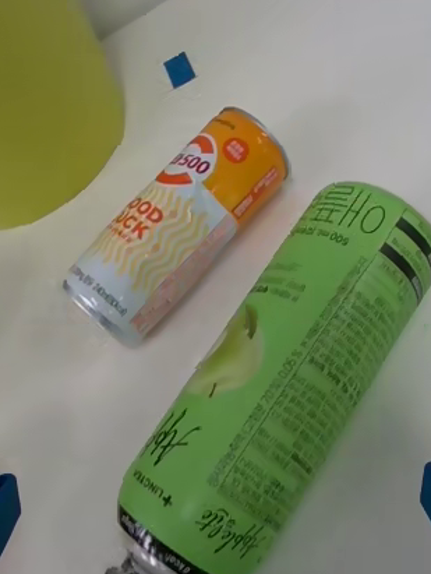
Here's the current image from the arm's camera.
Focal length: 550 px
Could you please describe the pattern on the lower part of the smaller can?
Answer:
It has wavy yellow lines on a pale background.
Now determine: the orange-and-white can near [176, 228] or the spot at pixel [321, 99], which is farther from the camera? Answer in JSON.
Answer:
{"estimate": "spot at pixel [321, 99]"}
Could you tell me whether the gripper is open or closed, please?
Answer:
It appears to be open.
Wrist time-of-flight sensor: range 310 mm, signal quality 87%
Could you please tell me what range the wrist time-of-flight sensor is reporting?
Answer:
The wrist time-of-flight sensor is reporting a range of 310 mm.
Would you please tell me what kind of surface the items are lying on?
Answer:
They are lying on a plain, smooth white surface.
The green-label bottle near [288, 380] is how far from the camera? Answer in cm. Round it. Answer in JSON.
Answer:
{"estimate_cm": 20}
